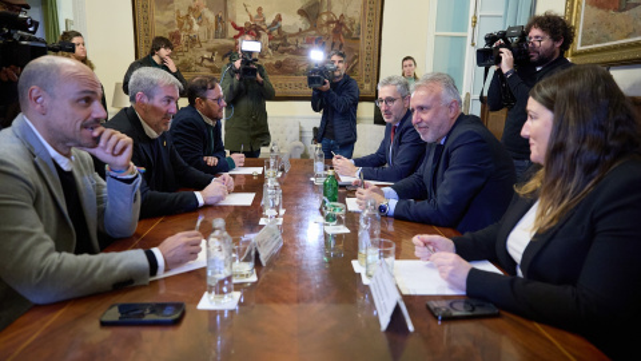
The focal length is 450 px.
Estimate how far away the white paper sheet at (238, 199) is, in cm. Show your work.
Edges: (219, 202), (252, 202)
Physical size across the line of sight: about 16.4 cm
Size in the image = 252 - 219 = 33 px
Distance from the camera = focal length * physical size / size in the image = 450 * 16.4 / 33 = 223.6 cm
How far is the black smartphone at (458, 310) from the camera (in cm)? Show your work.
Edges: (429, 311), (496, 307)
Physical size across the line of sight: about 16.2 cm
Size in the image = sqrt((496 - 429)^2 + (311 - 307)^2) = 67 px
Distance from the camera = focal length * physical size / size in the image = 450 * 16.2 / 67 = 108.8 cm
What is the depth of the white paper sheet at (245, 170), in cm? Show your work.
Edges: (229, 171), (263, 171)
Physical size across the line of sight: about 24.2 cm
Size in the image = 263 - 229 = 34 px
Distance from the camera = focal length * physical size / size in the image = 450 * 24.2 / 34 = 320.3 cm
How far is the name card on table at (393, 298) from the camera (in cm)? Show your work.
Edges: (381, 258), (410, 332)
Physical size across the line of sight: about 18.3 cm
Size in the image = sqrt((410 - 381)^2 + (332 - 258)^2) = 79 px
Distance from the camera = focal length * physical size / size in the image = 450 * 18.3 / 79 = 104.2 cm
